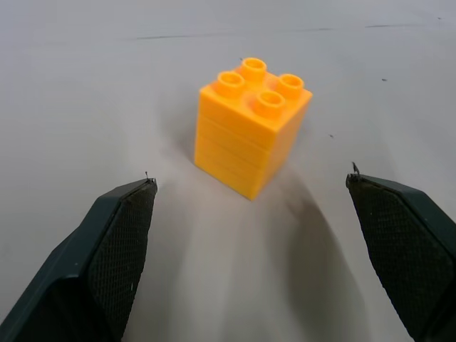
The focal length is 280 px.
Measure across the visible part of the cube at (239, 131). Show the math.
Real size: about 4.7 cm
Endpoints: (218, 179), (267, 72)
Size in the image = sqrt((267 - 218)^2 + (179 - 72)^2) = 118 px
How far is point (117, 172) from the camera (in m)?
0.113
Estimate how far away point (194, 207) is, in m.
0.109
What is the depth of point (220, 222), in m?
0.107
